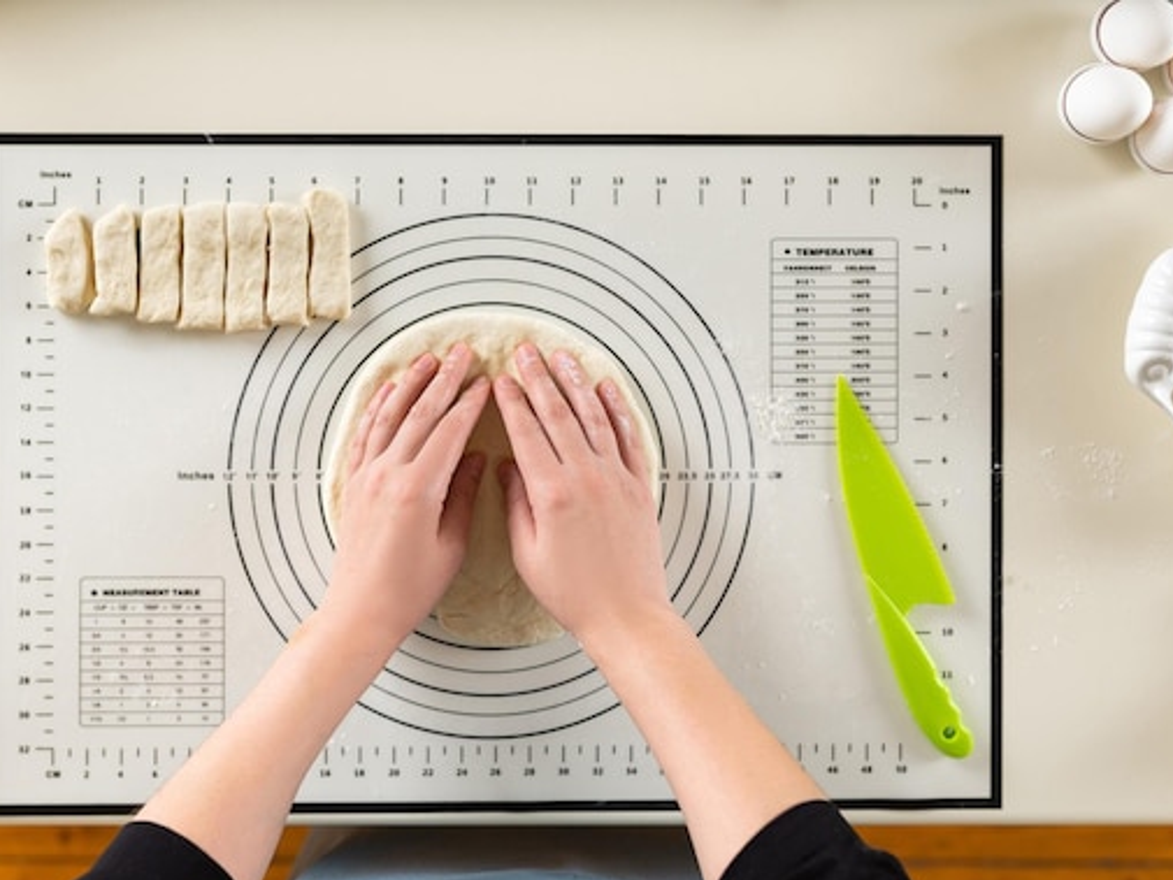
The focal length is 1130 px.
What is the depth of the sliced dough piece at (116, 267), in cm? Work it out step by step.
Edges: (117, 208), (113, 315)
Physical size ≈ 7.0 cm
Apparent size = √((117 - 113)² + (315 - 208)²) = 107 px
Depth = focal length × physical size / apparent size = 1130 × 7.0 / 107 = 73.9 cm
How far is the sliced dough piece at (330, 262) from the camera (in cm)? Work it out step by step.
Edges: (325, 188), (333, 320)
Physical size ≈ 8.7 cm
Apparent size = √((333 - 325)² + (320 - 188)²) = 132 px
Depth = focal length × physical size / apparent size = 1130 × 8.7 / 132 = 74.5 cm
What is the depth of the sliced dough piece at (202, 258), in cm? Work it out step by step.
Edges: (205, 203), (201, 329)
Physical size ≈ 8.3 cm
Apparent size = √((205 - 201)² + (329 - 203)²) = 126 px
Depth = focal length × physical size / apparent size = 1130 × 8.3 / 126 = 74.4 cm
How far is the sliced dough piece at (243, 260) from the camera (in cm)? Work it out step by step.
Edges: (246, 203), (245, 331)
Physical size ≈ 8.4 cm
Apparent size = √((246 - 245)² + (331 - 203)²) = 128 px
Depth = focal length × physical size / apparent size = 1130 × 8.4 / 128 = 74.2 cm
